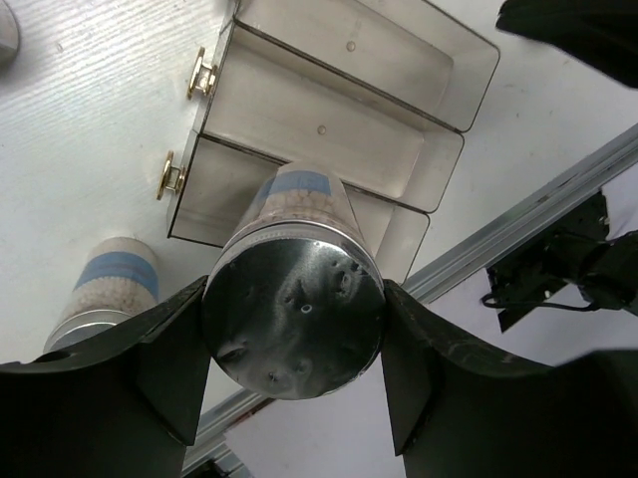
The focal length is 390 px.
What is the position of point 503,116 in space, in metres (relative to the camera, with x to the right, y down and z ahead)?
(0.218, -0.144, 0.439)

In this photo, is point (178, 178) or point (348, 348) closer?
point (348, 348)

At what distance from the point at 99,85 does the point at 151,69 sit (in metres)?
0.041

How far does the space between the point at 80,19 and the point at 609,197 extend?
651 mm

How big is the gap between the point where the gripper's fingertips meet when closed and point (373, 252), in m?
0.289

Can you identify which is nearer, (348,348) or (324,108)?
(348,348)

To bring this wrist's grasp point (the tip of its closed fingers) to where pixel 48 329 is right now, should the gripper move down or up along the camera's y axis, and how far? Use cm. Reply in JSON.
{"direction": "down", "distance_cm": 5.9}

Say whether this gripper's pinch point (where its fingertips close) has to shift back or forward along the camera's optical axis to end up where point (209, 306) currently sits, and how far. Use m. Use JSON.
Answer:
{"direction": "back", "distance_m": 0.029}

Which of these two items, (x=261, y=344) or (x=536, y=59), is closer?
(x=261, y=344)

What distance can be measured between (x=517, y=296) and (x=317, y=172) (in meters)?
0.447

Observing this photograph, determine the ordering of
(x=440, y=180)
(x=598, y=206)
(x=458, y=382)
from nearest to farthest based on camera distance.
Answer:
(x=458, y=382) < (x=440, y=180) < (x=598, y=206)

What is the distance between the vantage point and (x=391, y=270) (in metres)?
0.442

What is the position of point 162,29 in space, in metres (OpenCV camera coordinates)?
(-0.115, -0.165, 0.300)

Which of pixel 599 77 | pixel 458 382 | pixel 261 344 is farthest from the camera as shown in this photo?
pixel 599 77

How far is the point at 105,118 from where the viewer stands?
0.305 m

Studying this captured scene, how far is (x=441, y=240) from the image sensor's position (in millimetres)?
465

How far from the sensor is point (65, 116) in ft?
0.969

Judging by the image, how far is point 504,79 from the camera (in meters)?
0.425

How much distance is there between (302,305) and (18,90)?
0.294 m

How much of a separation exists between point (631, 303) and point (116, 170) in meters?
0.524

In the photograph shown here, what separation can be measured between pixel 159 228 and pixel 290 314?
0.261 m

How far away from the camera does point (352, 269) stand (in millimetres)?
119

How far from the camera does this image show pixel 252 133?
0.349 m

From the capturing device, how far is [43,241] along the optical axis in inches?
12.44

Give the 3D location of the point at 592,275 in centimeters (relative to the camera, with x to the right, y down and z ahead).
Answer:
(31.5, 3.7, 43.4)

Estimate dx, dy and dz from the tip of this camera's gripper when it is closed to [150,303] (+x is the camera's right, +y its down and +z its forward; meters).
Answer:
(-0.103, 0.024, 0.113)

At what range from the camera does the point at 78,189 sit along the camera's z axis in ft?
1.030
